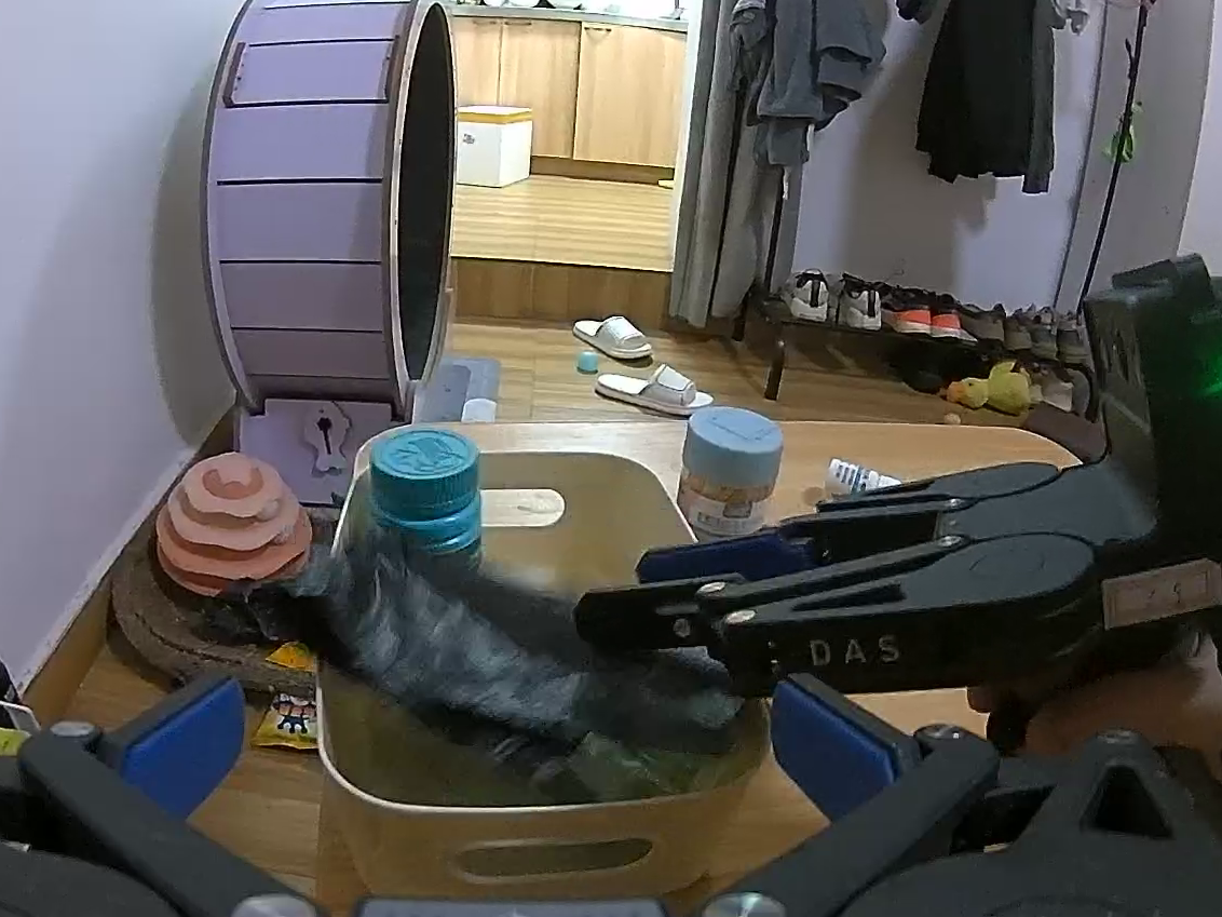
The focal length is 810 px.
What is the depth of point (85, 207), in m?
0.914
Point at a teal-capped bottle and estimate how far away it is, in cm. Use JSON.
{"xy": [426, 488], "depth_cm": 31.2}
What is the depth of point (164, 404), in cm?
123.9
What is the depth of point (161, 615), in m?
1.036
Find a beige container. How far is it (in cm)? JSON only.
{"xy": [554, 832], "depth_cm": 21.2}
